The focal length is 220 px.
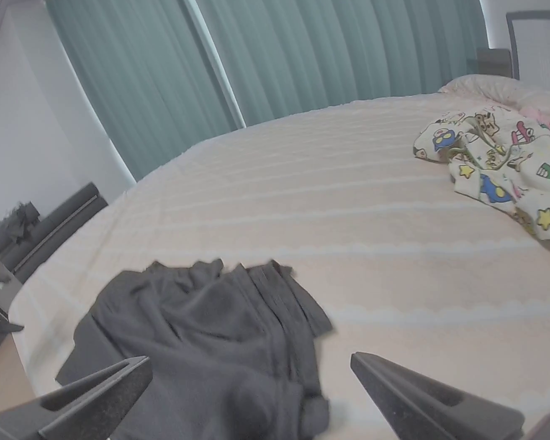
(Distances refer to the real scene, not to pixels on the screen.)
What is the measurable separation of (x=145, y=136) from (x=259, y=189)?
6.875 feet

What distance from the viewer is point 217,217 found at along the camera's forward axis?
15.37 inches

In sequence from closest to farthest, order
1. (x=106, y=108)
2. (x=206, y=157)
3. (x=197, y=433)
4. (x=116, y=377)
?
(x=116, y=377)
(x=197, y=433)
(x=206, y=157)
(x=106, y=108)

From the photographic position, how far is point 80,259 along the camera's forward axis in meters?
0.45

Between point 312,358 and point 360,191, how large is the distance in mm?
258

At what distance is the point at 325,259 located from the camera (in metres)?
0.23

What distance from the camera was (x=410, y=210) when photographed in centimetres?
25.9

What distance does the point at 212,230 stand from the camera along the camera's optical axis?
0.35 m

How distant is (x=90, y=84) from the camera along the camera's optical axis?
5.245 feet

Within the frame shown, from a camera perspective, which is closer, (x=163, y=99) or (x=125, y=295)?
(x=125, y=295)

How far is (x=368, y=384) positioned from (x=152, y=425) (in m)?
0.15

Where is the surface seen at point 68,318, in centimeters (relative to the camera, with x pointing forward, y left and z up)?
(25.2, 36.2, -16.5)

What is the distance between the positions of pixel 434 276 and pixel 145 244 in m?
0.46

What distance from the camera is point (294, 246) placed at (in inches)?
10.41

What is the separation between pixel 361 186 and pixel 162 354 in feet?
1.12

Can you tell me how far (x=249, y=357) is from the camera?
0.14 meters

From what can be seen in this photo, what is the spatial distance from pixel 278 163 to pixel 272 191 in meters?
0.15

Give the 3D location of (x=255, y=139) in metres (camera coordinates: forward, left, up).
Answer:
(0.898, 0.076, 0.341)

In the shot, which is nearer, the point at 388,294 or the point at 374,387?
the point at 374,387

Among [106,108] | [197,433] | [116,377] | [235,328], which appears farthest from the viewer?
[106,108]

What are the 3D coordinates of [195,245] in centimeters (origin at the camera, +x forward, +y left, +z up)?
(33.0, 12.7, -4.0)

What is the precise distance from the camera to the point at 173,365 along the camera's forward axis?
0.440 feet

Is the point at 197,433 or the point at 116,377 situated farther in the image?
the point at 197,433
